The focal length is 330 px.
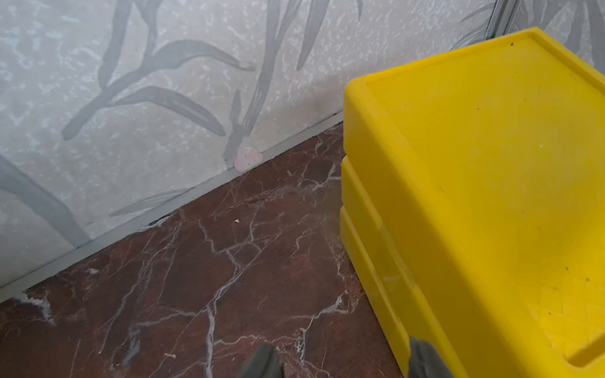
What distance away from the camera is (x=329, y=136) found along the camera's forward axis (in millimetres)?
517

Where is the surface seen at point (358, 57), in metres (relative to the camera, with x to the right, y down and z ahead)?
(0.093, -0.200, 0.523)

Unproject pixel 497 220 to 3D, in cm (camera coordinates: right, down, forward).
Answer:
(10.4, 1.6, 16.7)

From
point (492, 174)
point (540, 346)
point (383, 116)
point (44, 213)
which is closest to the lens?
point (540, 346)

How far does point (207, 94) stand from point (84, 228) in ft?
0.72

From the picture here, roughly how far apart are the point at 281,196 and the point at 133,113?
19.5 cm

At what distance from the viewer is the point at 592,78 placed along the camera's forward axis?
0.719 ft

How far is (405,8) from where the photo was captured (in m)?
0.51

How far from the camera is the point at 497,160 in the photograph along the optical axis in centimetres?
18.9

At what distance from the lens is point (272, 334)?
0.36m

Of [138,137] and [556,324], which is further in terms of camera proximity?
[138,137]

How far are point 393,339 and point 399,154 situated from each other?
196 mm

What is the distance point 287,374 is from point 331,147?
0.29 m

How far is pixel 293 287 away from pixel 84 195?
0.27 m

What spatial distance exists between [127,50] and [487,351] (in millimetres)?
385

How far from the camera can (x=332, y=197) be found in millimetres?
454

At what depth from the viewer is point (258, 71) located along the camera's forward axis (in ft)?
1.46

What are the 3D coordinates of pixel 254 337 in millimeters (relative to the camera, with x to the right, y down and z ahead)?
(-47, 144, 366)

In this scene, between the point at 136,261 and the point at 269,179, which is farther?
the point at 269,179

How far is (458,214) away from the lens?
6.66 inches

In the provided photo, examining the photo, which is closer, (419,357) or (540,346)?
(419,357)

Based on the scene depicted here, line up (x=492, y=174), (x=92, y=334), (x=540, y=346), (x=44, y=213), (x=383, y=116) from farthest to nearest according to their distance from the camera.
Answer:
1. (x=44, y=213)
2. (x=92, y=334)
3. (x=383, y=116)
4. (x=492, y=174)
5. (x=540, y=346)

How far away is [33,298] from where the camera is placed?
0.41m
